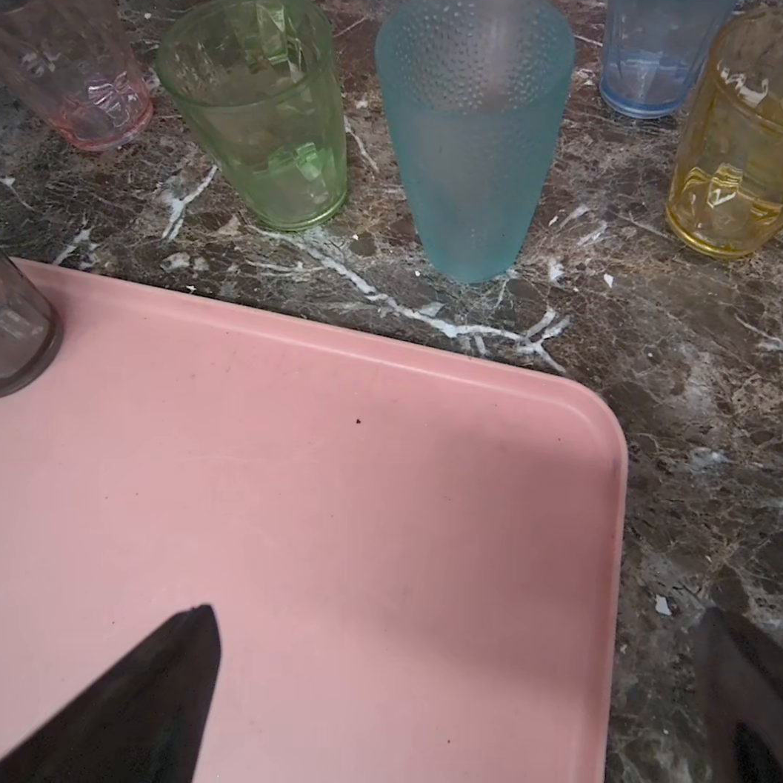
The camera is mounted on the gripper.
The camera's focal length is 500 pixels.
Q: Sorting detections by x descending, would the tall amber tumbler at pixel (742, 158) come before or after an object sitting exactly at the image centre?
a. before b. after
A: a
Q: If this photo were flipped top-to-bottom, would the tall amber tumbler at pixel (742, 158) appear to the left or right of the frosted teal tumbler at pixel (475, 50)?
a. right b. left
A: a
